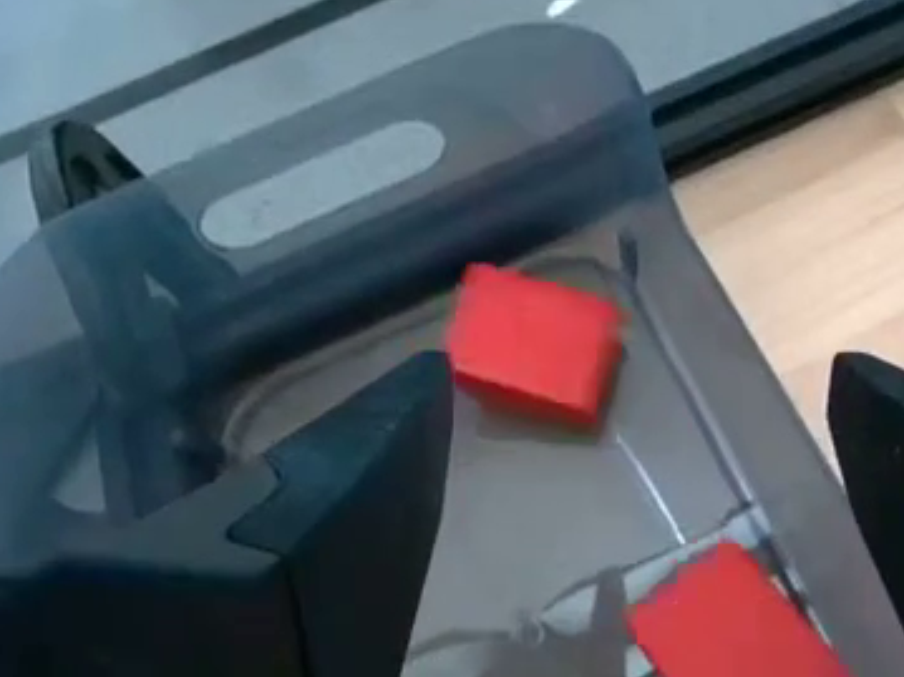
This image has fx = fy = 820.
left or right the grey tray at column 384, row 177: Left
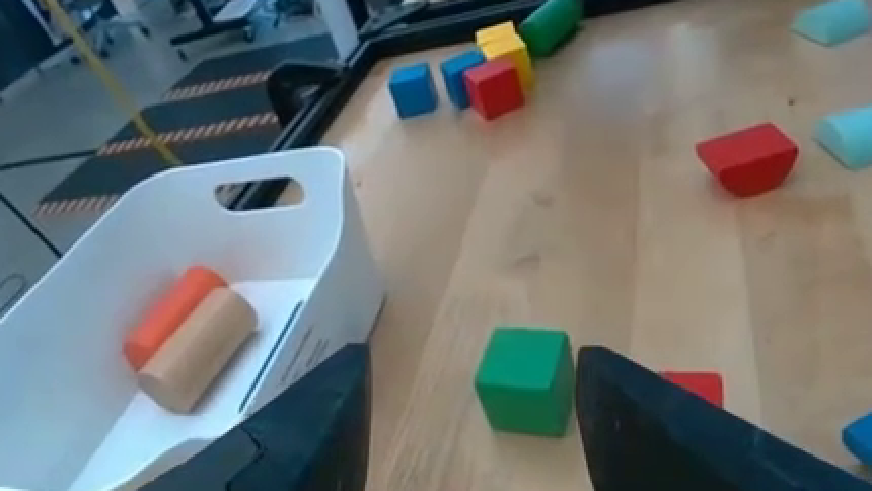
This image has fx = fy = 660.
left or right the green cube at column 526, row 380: Right
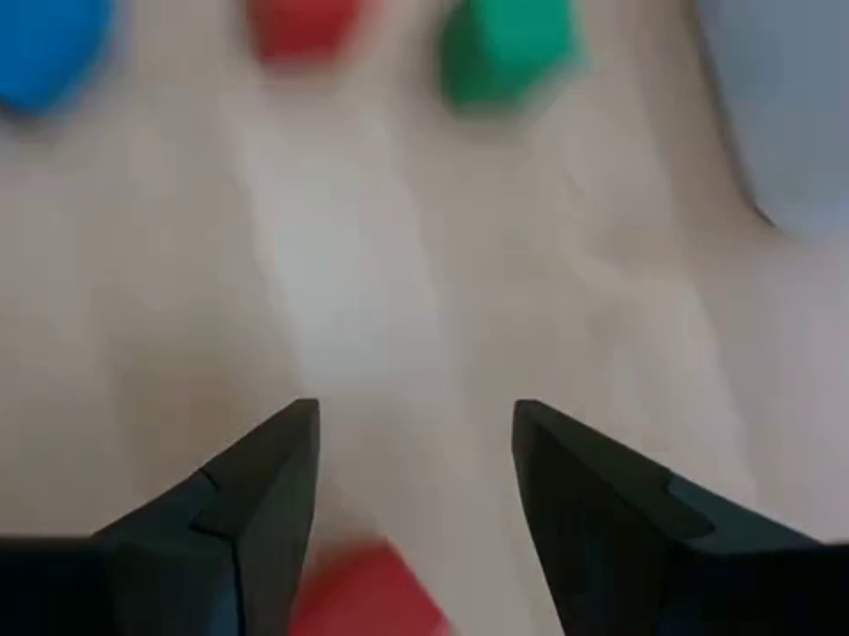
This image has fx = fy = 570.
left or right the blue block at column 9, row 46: Left
